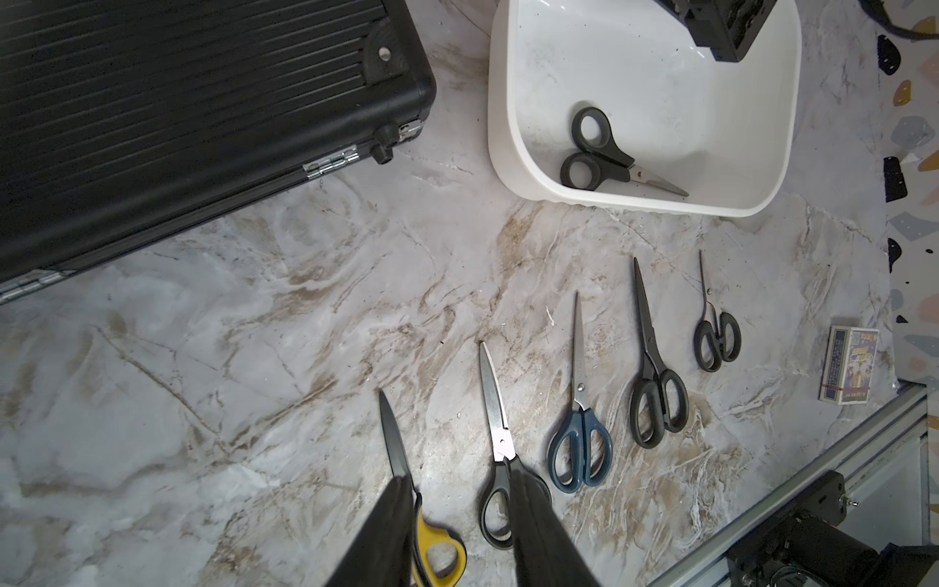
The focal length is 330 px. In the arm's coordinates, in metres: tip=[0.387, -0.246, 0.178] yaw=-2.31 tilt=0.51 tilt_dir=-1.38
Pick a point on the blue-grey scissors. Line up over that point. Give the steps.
Blue-grey scissors: pixel (582, 422)
Spot straight below the gripper: (397, 358)
Gap right in the picture ≈ 0.159 m
Gap up in the picture ≈ -0.063 m
Picture right, in the arm's axes = (cos(yaw), sin(yaw)) = (cos(-2.31), sin(-2.31)) = (-0.674, -0.739)
Picture up, in the arm's axes = (-sin(yaw), cos(yaw)) = (0.739, -0.674)
Move = gap right * picture right + gap up * picture up = 0.159 * (-0.674, -0.739) + (-0.063) * (0.739, -0.674) = (-0.154, -0.075) m
New position = tip + move = (0.387, -0.246) + (-0.154, -0.075) = (0.233, -0.321) m
Distance to move = sqrt((-0.154)^2 + (-0.075)^2) = 0.171 m
Already lined up (within 0.02 m)? 0.171 >= 0.02, so no
